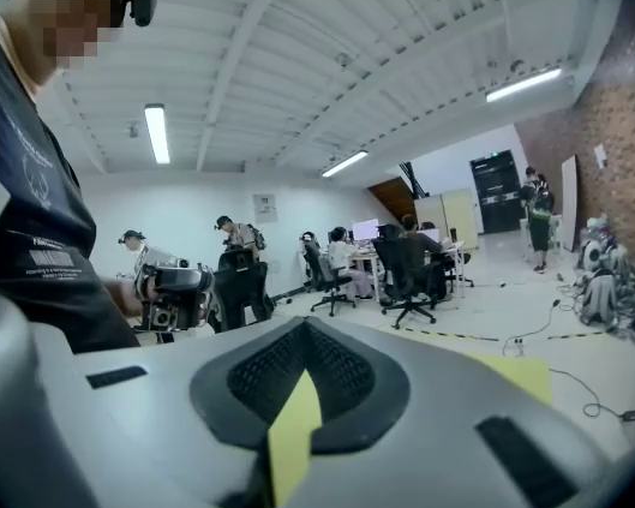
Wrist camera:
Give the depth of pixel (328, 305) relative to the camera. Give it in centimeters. about 304.5 centimeters
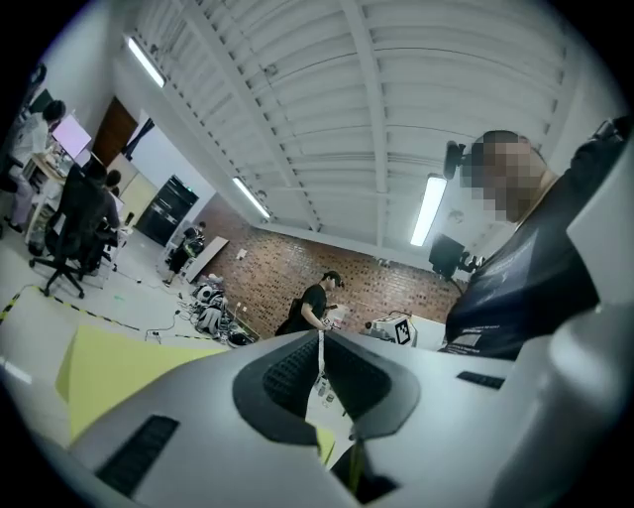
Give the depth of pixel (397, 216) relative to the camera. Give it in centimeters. about 232.6 centimeters
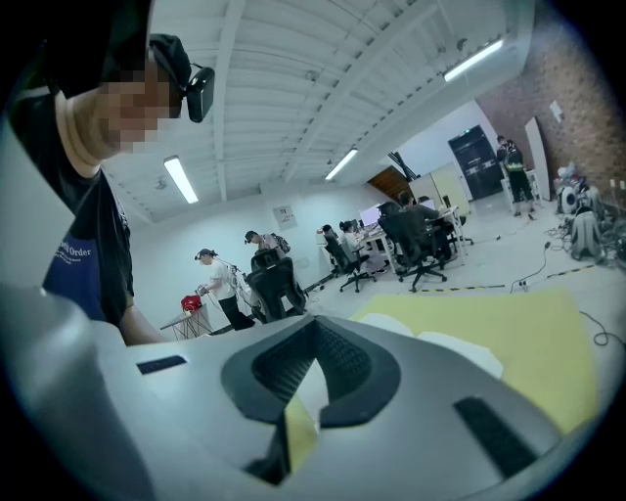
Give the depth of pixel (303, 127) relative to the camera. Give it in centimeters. about 219.7 centimeters
